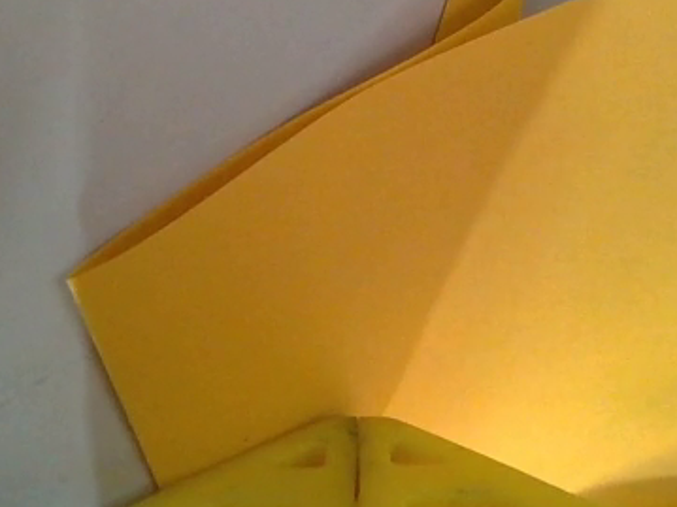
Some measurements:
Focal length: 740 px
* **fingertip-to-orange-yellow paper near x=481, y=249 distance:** 3.2 cm
